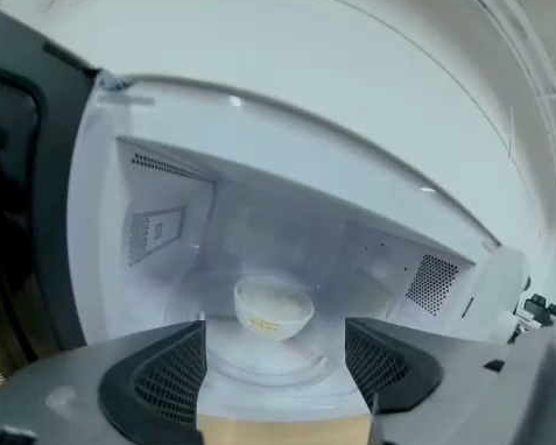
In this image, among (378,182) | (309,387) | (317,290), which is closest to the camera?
(378,182)

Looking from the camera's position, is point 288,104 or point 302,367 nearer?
point 288,104

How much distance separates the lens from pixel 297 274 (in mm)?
365

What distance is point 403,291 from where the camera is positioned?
0.585 ft

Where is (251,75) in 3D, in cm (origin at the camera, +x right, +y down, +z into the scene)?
(-1.1, -6.5, 6.5)

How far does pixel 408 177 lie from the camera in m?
0.08

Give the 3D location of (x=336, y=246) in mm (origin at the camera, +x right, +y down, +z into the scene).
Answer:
(124, 50, 361)

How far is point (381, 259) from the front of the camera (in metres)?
0.24

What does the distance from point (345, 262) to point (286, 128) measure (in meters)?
0.31

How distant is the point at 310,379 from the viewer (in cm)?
13.3

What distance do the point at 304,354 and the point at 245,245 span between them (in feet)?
0.76

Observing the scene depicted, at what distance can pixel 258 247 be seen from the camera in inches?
13.89

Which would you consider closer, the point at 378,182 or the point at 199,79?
the point at 199,79

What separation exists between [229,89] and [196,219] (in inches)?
10.40

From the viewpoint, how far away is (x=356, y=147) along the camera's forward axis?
7.7 cm

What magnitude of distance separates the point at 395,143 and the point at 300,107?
0.05 metres

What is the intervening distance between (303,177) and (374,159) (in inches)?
1.49

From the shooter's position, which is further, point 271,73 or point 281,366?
point 281,366

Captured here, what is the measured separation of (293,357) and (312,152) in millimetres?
191

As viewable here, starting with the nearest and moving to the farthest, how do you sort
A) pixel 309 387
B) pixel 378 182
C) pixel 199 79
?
pixel 199 79 < pixel 378 182 < pixel 309 387

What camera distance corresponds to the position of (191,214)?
0.28 metres

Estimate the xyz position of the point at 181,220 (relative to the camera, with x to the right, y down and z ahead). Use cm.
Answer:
(-14.8, -0.4, 24.9)

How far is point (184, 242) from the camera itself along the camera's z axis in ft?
0.90
